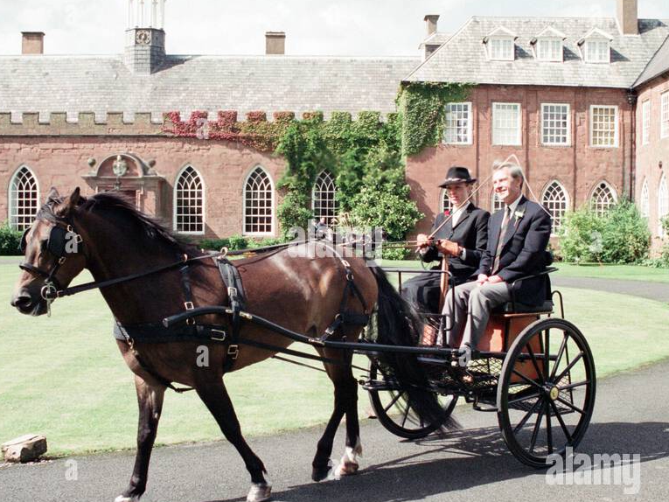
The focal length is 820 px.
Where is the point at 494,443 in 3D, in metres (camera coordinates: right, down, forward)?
(1.41, 1.70, 7.16)

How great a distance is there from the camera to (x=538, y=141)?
3707cm

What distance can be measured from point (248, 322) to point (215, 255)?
1.71ft

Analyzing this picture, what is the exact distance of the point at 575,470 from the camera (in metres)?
6.13

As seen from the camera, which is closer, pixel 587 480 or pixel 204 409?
pixel 587 480

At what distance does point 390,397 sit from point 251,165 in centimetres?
3032

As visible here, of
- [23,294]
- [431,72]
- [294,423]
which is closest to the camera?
[23,294]

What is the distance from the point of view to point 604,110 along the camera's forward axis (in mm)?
37719

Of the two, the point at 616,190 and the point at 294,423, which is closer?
the point at 294,423

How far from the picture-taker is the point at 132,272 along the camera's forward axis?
5273 millimetres

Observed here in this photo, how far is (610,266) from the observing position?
3162cm

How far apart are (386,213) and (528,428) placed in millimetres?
28553

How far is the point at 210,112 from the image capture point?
38.9m

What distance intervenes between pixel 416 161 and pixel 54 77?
18.5 meters

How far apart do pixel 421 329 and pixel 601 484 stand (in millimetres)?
1820

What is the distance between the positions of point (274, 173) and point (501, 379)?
33104mm

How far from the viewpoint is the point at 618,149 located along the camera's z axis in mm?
37740

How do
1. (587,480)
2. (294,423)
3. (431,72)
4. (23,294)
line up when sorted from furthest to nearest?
(431,72), (294,423), (587,480), (23,294)

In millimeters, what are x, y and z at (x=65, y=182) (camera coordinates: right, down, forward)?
(-12506, -3173, 38259)

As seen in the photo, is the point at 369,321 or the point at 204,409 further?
the point at 204,409

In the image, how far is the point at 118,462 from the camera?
21.1ft

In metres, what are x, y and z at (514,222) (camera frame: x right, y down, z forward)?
(1.45, -0.23, 6.60)

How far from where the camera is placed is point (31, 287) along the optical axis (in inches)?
192
